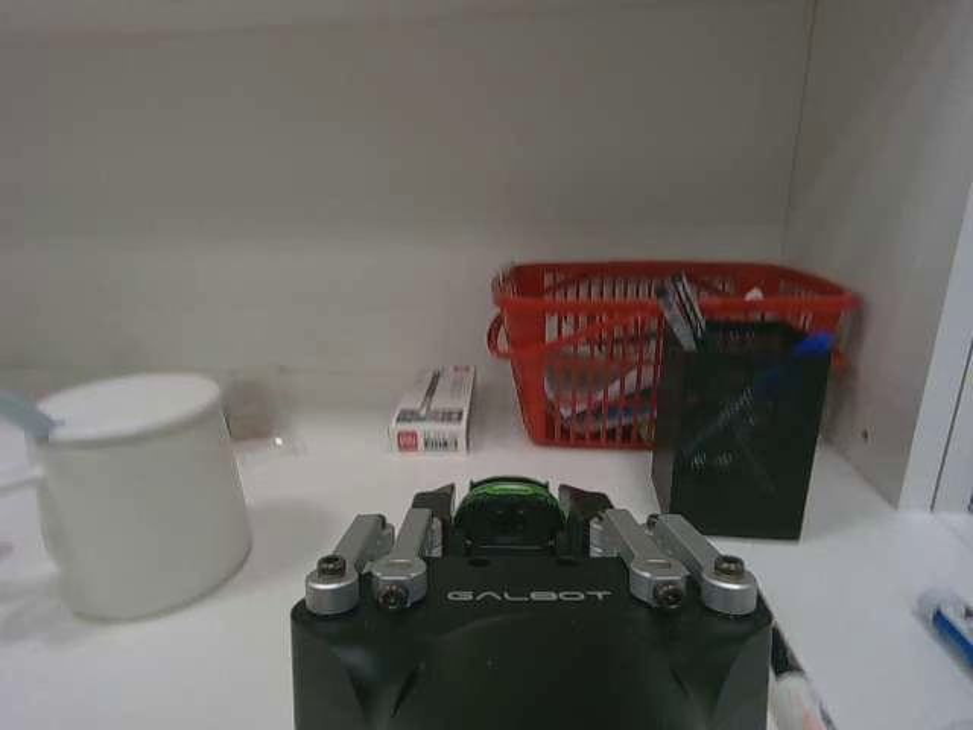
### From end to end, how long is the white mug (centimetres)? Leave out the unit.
12.3

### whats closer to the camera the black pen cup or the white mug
white mug

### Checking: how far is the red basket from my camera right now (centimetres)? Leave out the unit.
40.2

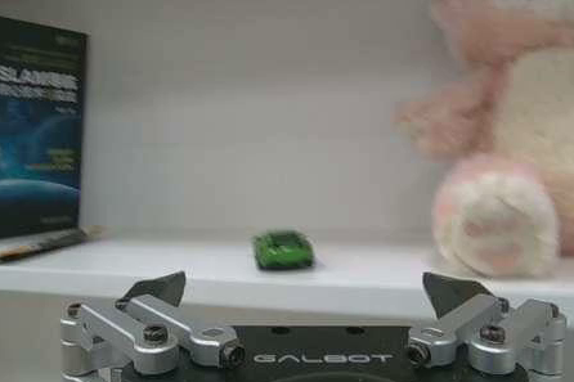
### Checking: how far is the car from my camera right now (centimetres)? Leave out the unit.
34.0

